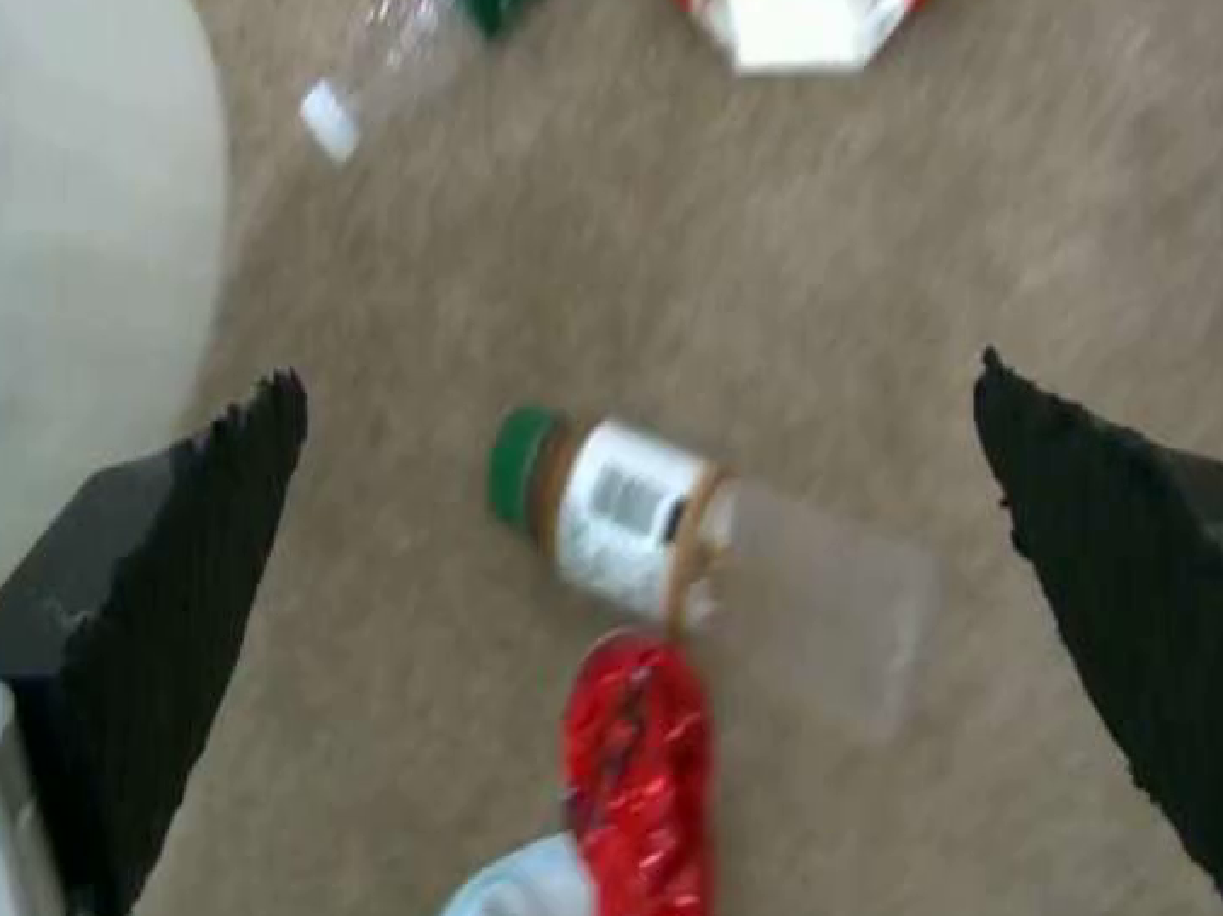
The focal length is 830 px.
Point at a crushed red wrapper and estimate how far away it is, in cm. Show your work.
Pixel: (637, 710)
Edges: (570, 791), (708, 789)
Size in pixels = √((708 − 570)² + (791 − 789)²) = 138 px
Real size ≈ 4.8 cm
Distance from the camera = focal length × real size / size in pixels = 830 × 4.8 / 138 = 28.9 cm
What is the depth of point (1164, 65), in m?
0.341
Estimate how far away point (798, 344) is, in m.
0.356
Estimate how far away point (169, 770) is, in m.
0.086
